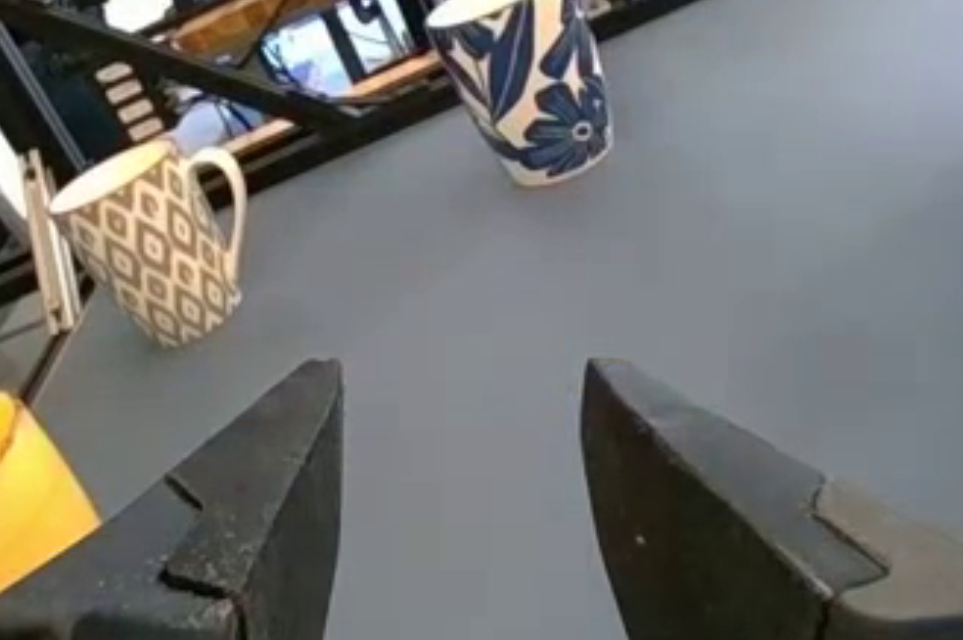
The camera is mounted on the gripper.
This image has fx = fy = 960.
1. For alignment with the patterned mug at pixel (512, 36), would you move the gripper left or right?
right
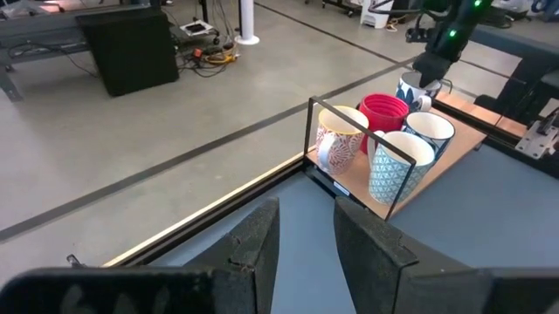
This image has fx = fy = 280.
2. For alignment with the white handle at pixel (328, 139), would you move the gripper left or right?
right
